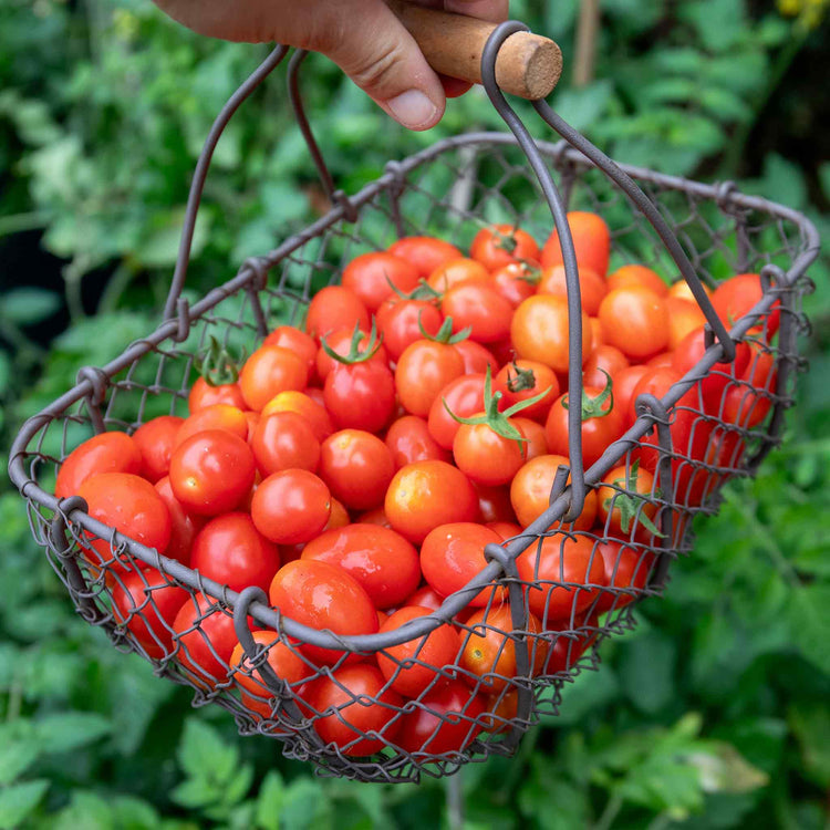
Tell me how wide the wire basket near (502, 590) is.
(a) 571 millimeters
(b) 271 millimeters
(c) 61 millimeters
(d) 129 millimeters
(b)
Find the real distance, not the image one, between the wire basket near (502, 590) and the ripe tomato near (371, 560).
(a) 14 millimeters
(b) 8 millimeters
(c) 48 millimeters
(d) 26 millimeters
(c)
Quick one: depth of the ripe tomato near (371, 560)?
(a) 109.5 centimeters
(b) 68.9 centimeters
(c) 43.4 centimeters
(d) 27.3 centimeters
(c)
